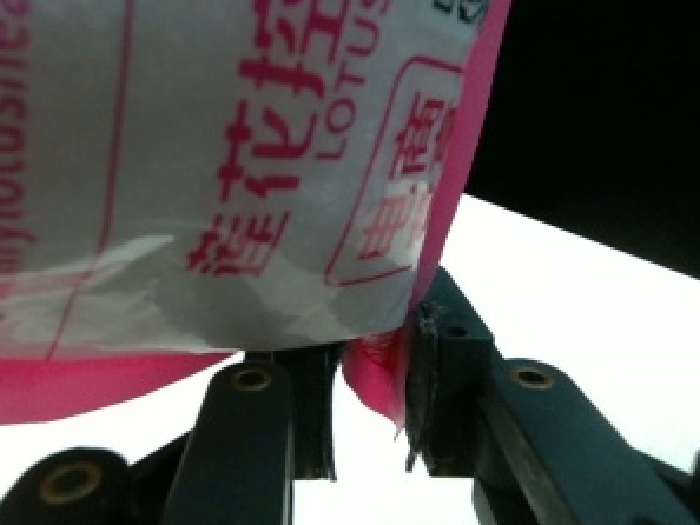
Q: depth check: point (439, 401) vs point (130, 60), which is farther
A: point (439, 401)
Q: How far would I have to move to get from point (88, 455) to point (437, 328) in a straight line (centimetres)? Leave out the unit.
A: 5.0
Q: Measure how far point (439, 401) and point (434, 406) are from each other. (Unit: centimetres) Leave out the unit.
A: 0.1
